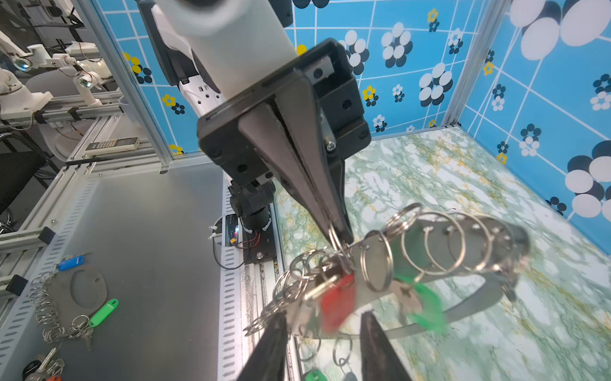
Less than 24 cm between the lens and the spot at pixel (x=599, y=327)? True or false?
False
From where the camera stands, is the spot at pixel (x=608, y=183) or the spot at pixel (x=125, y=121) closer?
The spot at pixel (x=608, y=183)
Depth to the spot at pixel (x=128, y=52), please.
~59.8 cm
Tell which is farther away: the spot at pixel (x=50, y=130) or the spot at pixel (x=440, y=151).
The spot at pixel (x=50, y=130)
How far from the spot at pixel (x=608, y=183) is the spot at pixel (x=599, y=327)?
~31.2 cm
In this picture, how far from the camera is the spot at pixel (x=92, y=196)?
~69.1 cm
